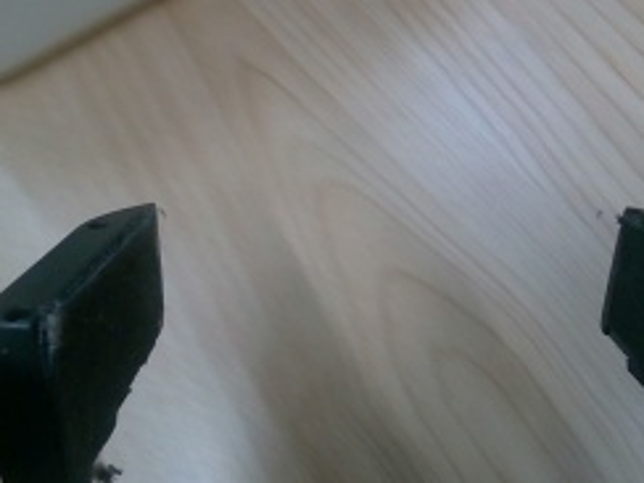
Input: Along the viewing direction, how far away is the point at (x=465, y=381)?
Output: About 0.129 meters.
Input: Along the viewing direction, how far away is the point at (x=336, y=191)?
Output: About 0.148 meters.
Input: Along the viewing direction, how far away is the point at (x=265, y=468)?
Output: About 0.128 meters.
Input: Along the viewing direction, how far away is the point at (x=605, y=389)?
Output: About 0.125 meters.
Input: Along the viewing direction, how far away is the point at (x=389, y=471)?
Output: About 0.125 meters.
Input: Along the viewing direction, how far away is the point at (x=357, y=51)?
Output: About 0.163 meters.
